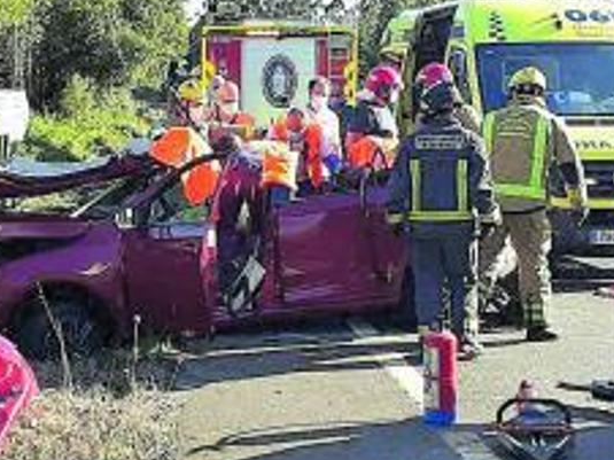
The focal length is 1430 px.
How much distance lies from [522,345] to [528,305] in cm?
31

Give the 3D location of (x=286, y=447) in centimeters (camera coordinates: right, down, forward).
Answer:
(-11, 117, 766)

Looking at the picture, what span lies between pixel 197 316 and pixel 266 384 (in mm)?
995

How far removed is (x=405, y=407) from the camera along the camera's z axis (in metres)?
8.49

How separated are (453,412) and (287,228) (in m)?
3.00

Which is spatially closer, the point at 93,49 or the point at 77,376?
the point at 77,376

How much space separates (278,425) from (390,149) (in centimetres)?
415

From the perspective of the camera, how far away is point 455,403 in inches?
314

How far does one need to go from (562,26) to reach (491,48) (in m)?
0.80

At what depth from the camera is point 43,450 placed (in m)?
6.87

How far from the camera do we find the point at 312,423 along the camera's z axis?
8.18 metres

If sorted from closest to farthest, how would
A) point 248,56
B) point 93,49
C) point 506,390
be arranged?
point 506,390
point 248,56
point 93,49

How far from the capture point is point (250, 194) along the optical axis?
1036 cm

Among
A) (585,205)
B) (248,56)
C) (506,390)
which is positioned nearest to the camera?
(506,390)

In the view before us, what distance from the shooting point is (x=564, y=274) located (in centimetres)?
1451

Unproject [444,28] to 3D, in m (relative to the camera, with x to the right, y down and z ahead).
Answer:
(1.58, -2.32, 16.46)

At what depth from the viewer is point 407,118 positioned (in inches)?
642

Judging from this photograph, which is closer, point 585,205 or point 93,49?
point 585,205

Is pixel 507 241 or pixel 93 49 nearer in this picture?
pixel 507 241

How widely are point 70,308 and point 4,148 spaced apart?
8.27 metres

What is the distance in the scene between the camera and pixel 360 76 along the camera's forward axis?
1176 inches

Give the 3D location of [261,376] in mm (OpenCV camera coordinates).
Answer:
(-307, 981, 9556)

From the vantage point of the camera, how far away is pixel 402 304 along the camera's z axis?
1109 cm
